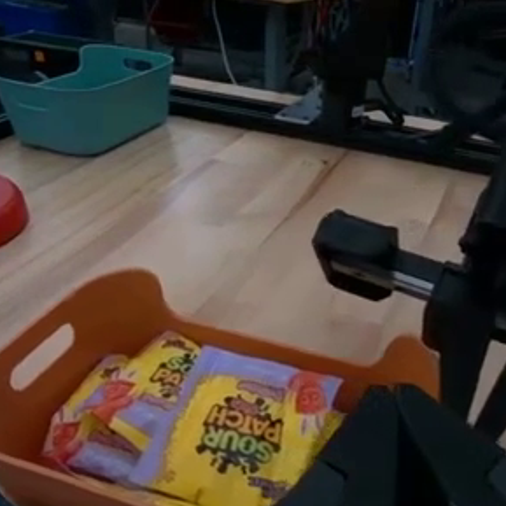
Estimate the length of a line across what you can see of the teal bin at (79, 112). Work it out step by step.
Real size: about 19.6 cm
Opposite edges: (12, 122), (170, 78)
Apparent size = sqrt((170 - 12)^2 + (122 - 78)^2) = 164 px
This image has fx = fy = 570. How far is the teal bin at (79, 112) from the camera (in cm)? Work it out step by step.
Distance from the camera = focal length * real size / apparent size = 570 * 19.6 / 164 = 68.1 cm
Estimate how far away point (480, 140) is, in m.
0.729
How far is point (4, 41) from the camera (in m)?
2.385
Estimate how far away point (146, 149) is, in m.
0.688
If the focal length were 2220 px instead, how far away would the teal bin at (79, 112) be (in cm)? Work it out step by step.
Distance from the camera = focal length * real size / apparent size = 2220 * 19.6 / 164 = 265.3 cm
